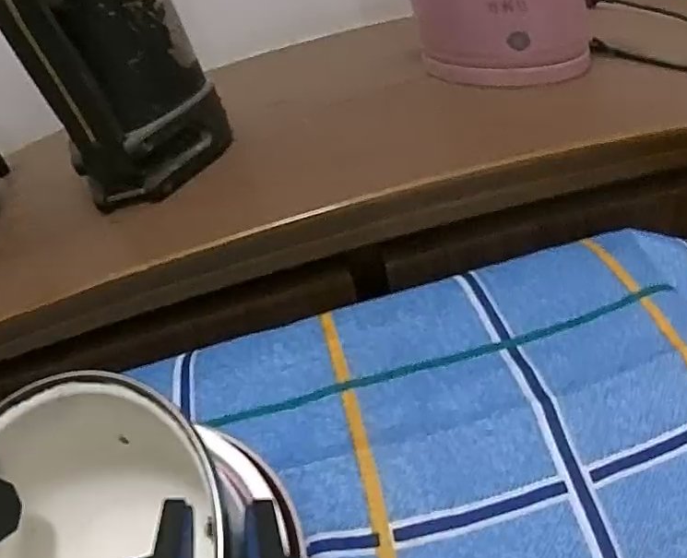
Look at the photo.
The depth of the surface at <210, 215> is 32.2 centimetres.
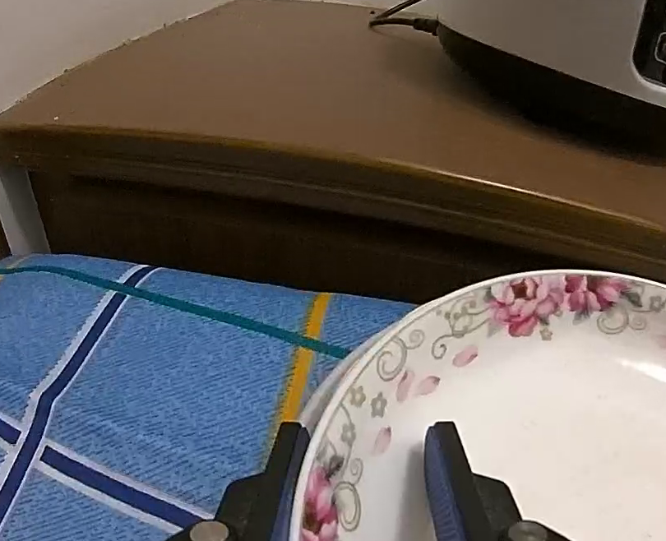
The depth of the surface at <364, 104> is 26.0 centimetres.
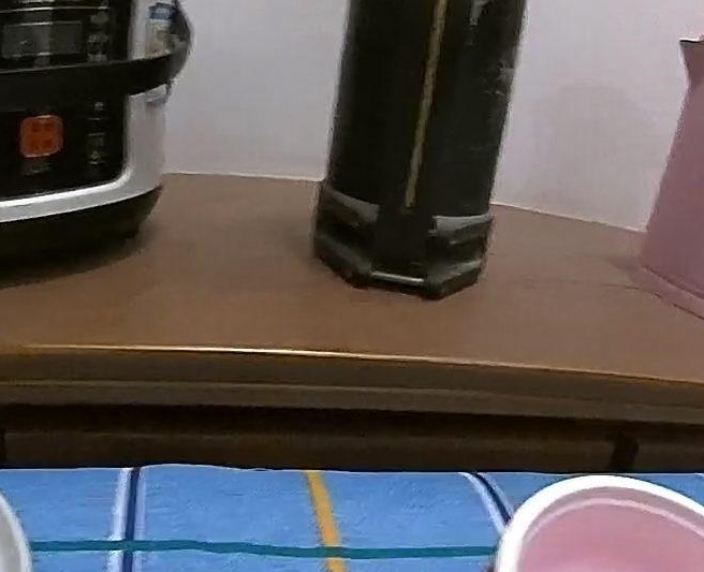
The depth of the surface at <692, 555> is 18.2 centimetres.
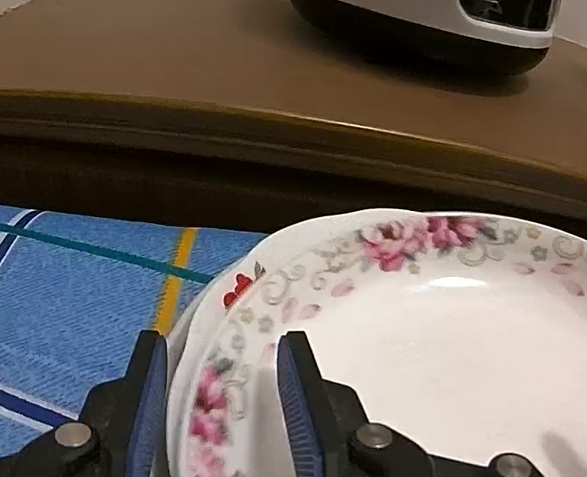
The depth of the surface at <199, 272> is 19.1 centimetres.
